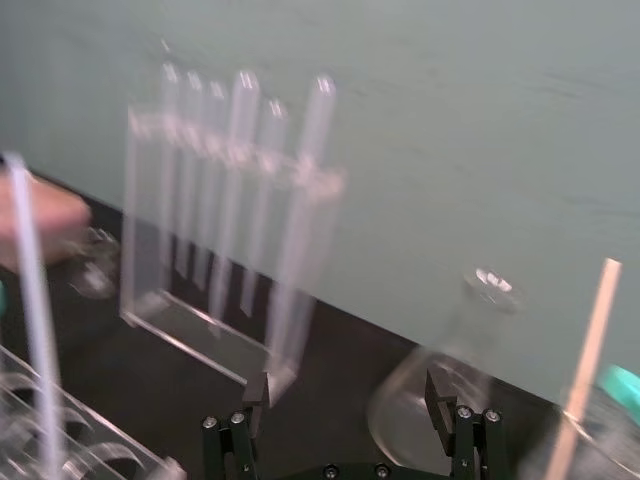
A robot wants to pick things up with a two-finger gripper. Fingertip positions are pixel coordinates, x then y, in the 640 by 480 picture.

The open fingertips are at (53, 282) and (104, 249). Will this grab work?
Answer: Yes

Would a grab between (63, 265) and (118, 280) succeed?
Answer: Yes

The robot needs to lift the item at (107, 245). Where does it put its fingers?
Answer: [[61, 286], [118, 251]]

